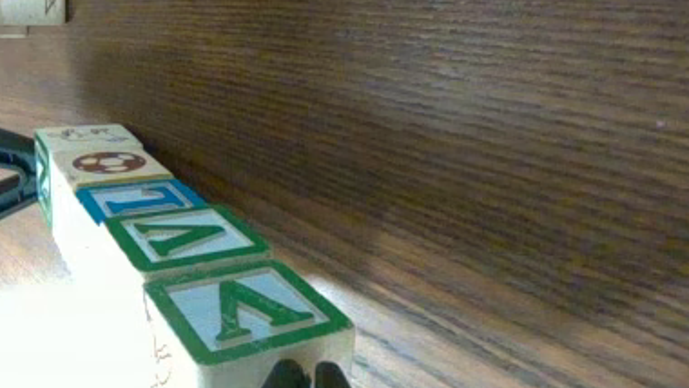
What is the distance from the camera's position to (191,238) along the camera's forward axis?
13.3 cm

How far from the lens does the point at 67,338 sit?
0.291m

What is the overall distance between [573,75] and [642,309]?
0.040m

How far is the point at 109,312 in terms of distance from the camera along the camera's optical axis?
135 millimetres

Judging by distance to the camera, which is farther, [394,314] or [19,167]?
[19,167]

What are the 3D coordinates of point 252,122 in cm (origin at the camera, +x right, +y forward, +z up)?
(-2.5, 16.0, 2.0)

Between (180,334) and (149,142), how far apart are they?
12.0cm

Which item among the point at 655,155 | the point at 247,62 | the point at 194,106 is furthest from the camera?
the point at 194,106

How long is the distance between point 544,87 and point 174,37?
0.393ft

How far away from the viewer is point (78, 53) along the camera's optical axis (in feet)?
0.752

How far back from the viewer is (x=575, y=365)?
0.109 meters

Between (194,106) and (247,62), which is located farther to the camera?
(194,106)

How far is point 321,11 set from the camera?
136 mm

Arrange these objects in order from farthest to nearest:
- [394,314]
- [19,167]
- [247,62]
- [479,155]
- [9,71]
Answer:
[9,71]
[19,167]
[247,62]
[394,314]
[479,155]

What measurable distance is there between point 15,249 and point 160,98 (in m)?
0.200

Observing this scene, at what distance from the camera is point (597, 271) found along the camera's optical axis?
0.339 ft

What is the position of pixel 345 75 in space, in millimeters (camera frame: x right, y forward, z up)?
(0, 135, 27)

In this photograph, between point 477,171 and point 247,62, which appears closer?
point 477,171

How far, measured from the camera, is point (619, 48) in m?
0.095

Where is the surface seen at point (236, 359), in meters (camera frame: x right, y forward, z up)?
(-0.017, 0.092, -0.026)

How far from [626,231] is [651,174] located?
0.010 m

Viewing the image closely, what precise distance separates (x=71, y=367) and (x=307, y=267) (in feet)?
0.661

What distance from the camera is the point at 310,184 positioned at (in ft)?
0.488
